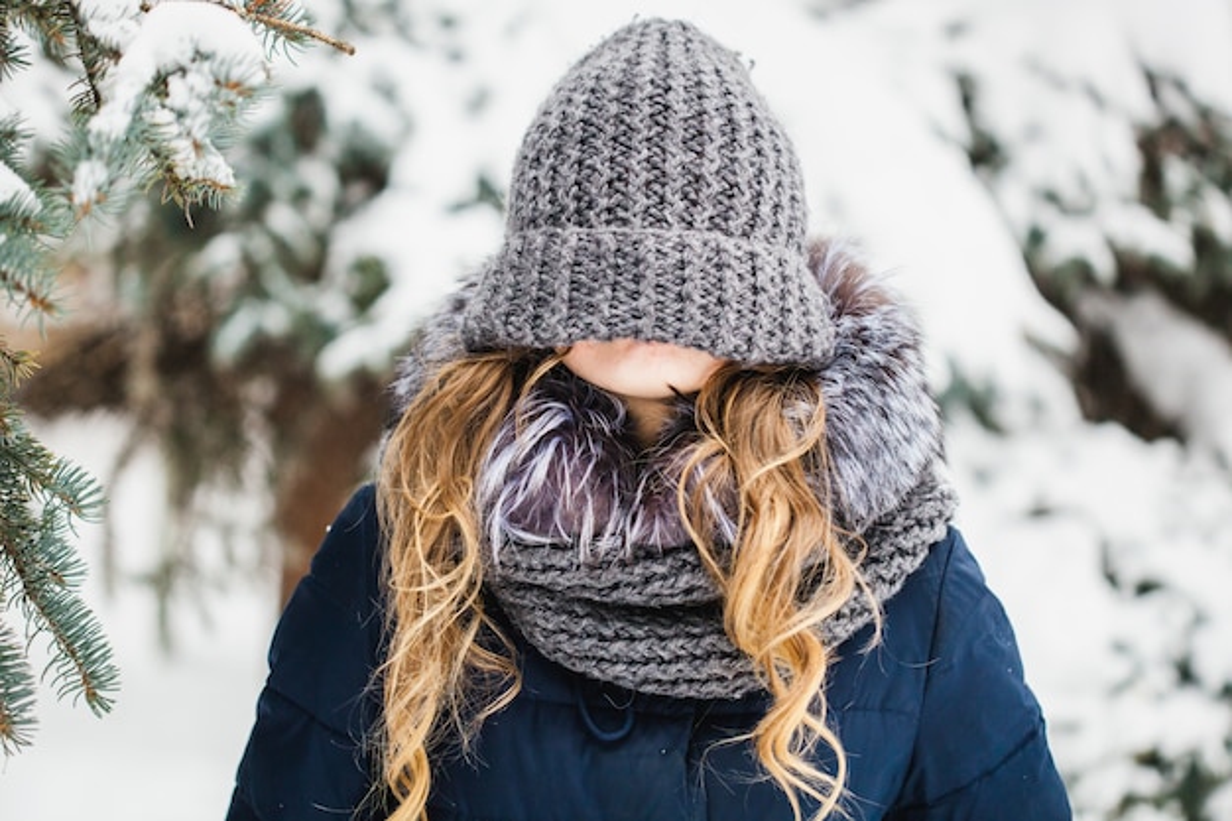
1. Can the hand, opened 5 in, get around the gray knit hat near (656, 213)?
no
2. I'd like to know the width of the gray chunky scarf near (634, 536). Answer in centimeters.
Maybe 33.2 cm.
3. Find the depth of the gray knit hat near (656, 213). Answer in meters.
I'd say 1.183 m.
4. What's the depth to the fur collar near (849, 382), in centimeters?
125.1 cm from the camera.
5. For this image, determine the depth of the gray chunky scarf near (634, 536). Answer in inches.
The gray chunky scarf near (634, 536) sits about 48.0 in away.
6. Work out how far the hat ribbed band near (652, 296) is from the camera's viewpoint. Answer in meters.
That's 1.164 m.
